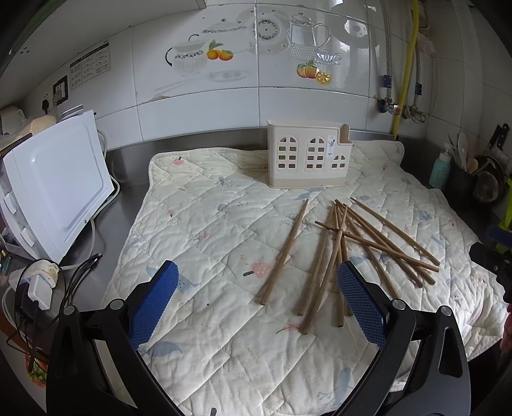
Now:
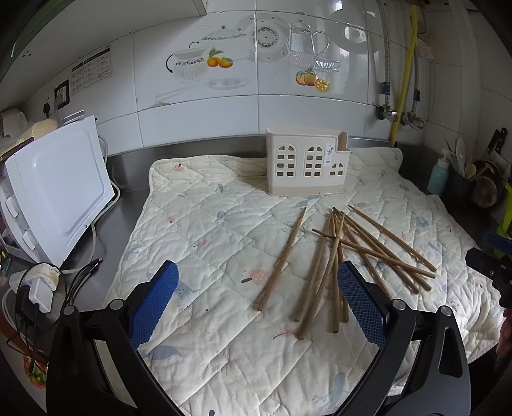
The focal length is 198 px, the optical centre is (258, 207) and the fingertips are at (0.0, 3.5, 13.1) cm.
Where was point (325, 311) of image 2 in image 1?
[329, 304]
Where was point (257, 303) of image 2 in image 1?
[260, 297]
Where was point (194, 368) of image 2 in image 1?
[195, 364]
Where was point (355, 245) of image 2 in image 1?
[358, 238]
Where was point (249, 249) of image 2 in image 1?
[251, 242]
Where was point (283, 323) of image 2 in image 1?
[286, 317]
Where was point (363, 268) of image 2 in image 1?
[366, 261]
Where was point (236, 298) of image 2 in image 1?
[238, 291]
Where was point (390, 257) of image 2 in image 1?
[393, 250]
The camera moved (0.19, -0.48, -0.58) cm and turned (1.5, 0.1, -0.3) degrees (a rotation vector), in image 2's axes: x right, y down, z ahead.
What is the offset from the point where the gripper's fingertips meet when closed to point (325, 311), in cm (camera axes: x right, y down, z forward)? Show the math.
Same point in image 1: (329, 304)
Lens distortion: too large to triangulate
Depth ≈ 21.1 cm
Right of the camera ≈ 8.4 cm
Down from the camera ≈ 12.9 cm
From the fingertips = (right, down, depth) - fingertips = (8.4, 12.9, 21.1) - (0.0, 3.5, 13.1) = (8.4, 9.4, 8.0) cm
Would closing now pinch that exact spot? no
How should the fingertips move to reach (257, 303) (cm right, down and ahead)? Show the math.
Same point in image 1: (260, 297)
Lens distortion: small
Corrected for the turn = (260, 297) rotated by (-1.5, -0.1, 0.3) degrees = (259, 303)
Shift in x = 259 - 257 = 2 px, too small to triangulate
Depth ≈ 22.5 cm
Right of the camera ≈ -0.1 cm
Down from the camera ≈ 12.0 cm
From the fingertips = (right, down, depth) - fingertips = (-0.1, 12.0, 22.5) - (0.0, 3.5, 13.1) = (-0.1, 8.5, 9.4) cm
Would closing now pinch that exact spot? no
